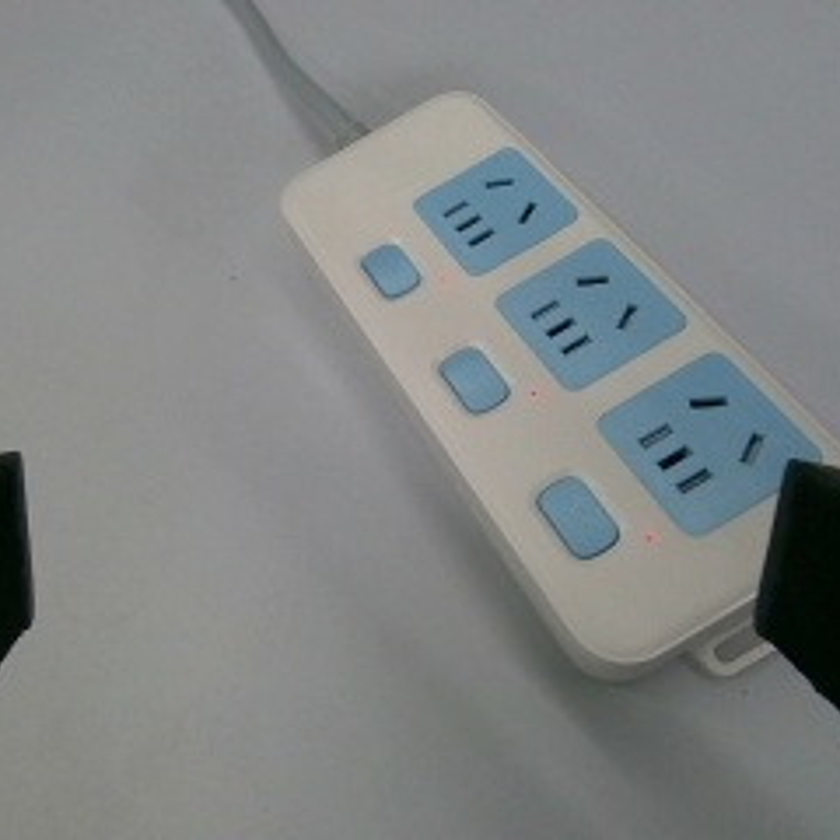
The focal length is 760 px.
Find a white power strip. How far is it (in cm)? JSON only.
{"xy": [610, 425], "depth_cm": 17.3}
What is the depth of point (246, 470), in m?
0.22
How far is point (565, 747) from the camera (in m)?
0.17
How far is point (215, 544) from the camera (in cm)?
21.3
